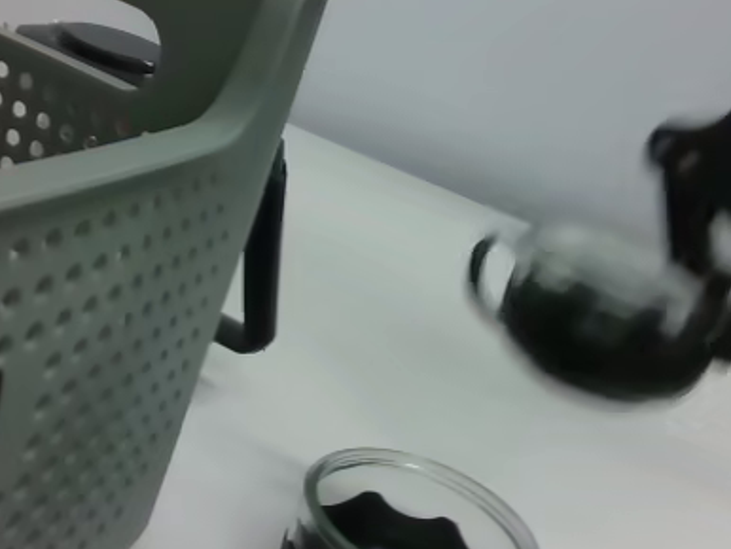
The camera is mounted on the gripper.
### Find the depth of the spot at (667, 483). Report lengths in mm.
549

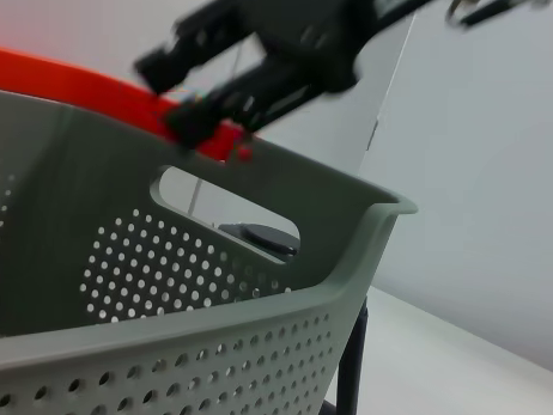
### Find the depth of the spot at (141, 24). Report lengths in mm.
526

